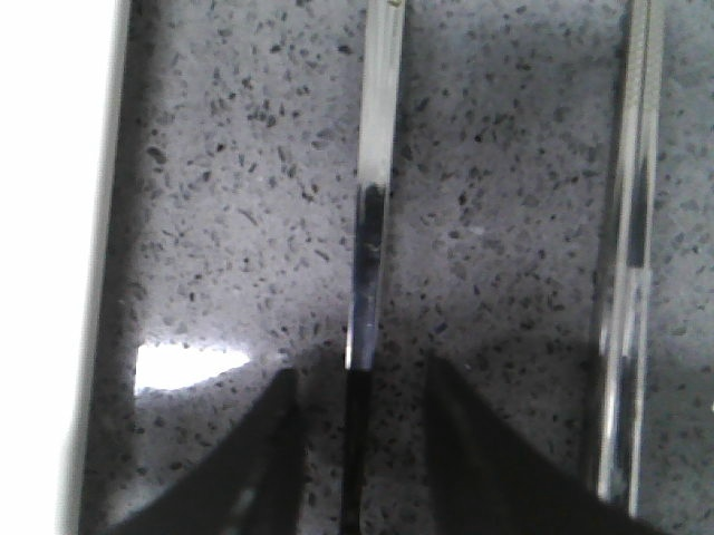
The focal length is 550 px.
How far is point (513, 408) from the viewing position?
4.99 inches

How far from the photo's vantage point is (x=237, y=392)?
0.13m

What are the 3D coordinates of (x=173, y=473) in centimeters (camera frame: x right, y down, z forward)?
(-4.1, 5.0, 12.6)

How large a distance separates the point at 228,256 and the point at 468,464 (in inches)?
2.83

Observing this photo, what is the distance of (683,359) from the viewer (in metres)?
0.13

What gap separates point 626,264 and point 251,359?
0.288 ft

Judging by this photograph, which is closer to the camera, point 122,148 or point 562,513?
point 562,513

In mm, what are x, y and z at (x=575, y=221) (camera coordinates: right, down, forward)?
(51, -8, 126)

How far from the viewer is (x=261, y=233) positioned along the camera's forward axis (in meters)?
0.12

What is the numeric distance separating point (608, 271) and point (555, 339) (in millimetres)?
20

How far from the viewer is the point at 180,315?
12.6cm

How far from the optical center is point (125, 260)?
0.12m

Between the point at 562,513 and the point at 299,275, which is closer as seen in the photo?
the point at 562,513

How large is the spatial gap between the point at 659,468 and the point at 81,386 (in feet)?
0.42

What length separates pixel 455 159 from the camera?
12.6cm

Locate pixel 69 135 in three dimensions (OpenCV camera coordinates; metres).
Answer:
(-0.063, -0.026, 0.123)

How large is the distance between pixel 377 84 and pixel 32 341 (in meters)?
0.10

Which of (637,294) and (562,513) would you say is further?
(637,294)

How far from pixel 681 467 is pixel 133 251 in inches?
5.31

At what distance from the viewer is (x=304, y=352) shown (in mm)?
126

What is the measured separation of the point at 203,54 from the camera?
125mm
